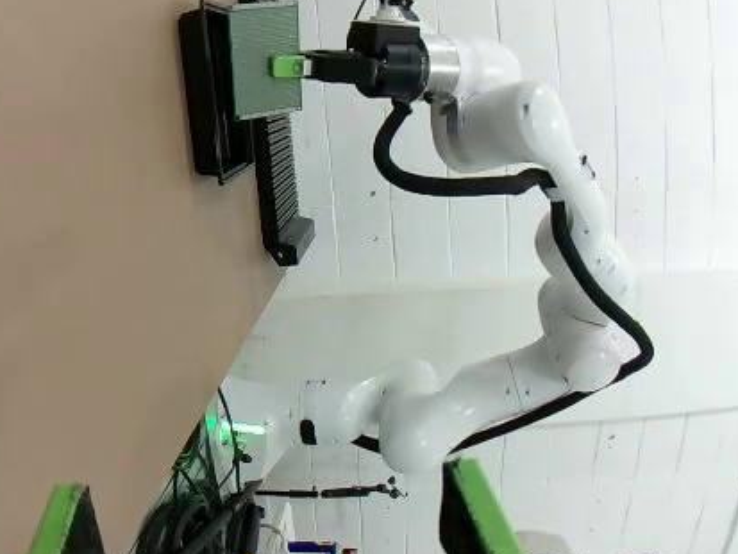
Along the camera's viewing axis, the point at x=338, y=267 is 218.7 cm out.
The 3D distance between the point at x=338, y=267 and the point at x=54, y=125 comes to 182.8 cm.
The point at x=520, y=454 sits 229.5 cm from the camera.
